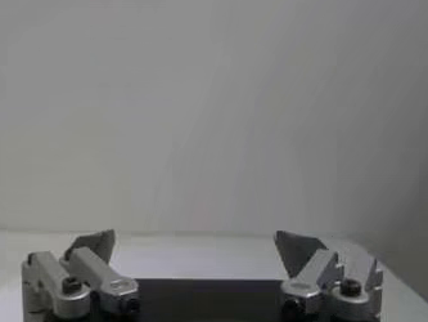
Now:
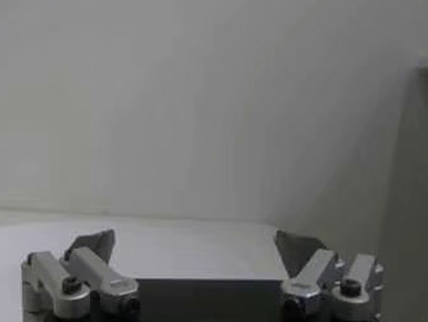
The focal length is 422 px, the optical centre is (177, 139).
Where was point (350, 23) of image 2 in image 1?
[424, 22]
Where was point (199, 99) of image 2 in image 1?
[266, 114]
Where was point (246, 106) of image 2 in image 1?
[315, 117]
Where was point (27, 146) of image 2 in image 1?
[98, 170]
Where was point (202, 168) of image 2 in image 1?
[273, 184]
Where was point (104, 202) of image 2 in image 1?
[175, 223]
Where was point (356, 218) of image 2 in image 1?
out of view
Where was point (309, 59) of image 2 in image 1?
[381, 64]
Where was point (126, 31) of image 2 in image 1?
[188, 51]
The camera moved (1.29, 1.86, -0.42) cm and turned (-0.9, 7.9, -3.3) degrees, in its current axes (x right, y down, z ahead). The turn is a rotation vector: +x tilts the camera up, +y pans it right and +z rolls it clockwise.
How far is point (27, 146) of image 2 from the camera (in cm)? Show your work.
In image 1: (98, 170)
Lens distortion: small
Corrected for the turn = (98, 170) rotated by (0.9, -7.9, 3.3) degrees = (34, 158)
Parallax in y = 158 - 146 = 12 px
Pixels from centre = 158 - 139 = 19 px
Depth = (focal length * move down - pixels from centre * move ahead) / parallax = (422 * 1.86 - 19 * (-0.42)) / 12 = (784.92 - (-7.98)) / 12 = 792.9 / 12 = 66.1 cm
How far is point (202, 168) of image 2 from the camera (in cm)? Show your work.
In image 1: (273, 184)
Lens distortion: small
Corrected for the turn = (273, 184) rotated by (0.9, -7.9, 3.3) degrees = (211, 180)
Parallax in y = 180 - 168 = 12 px
Pixels from centre = 180 - 139 = 41 px
Depth = (focal length * move down - pixels from centre * move ahead) / parallax = (422 * 1.86 - 41 * (-0.42)) / 12 = (784.92 - (-17.22)) / 12 = 802.14 / 12 = 66.8 cm
